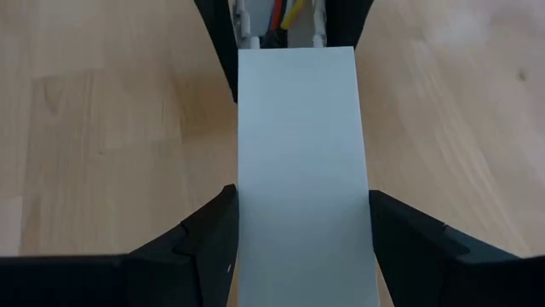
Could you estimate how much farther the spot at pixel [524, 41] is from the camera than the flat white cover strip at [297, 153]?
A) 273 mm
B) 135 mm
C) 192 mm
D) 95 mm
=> D)
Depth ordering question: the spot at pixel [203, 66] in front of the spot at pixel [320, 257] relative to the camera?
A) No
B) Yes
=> A)
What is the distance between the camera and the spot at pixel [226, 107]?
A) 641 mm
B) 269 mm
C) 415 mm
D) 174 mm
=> D)
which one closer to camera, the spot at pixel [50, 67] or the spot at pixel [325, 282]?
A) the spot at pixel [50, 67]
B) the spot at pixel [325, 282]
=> B)
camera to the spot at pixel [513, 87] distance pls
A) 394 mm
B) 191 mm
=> B)
